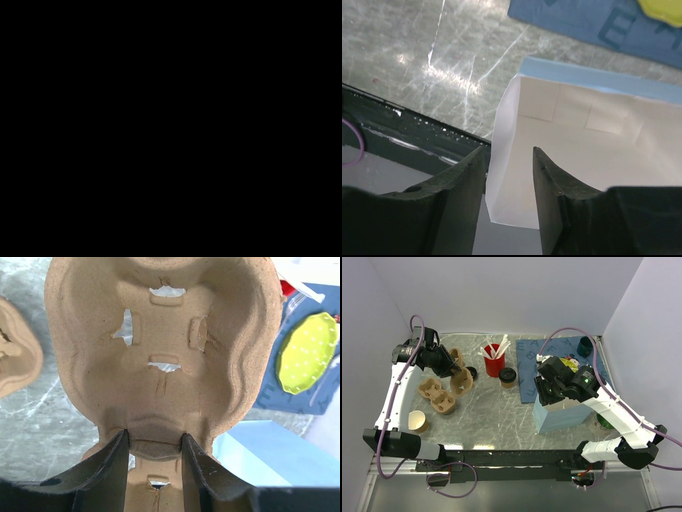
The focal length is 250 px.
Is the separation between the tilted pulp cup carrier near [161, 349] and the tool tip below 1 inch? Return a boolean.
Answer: false
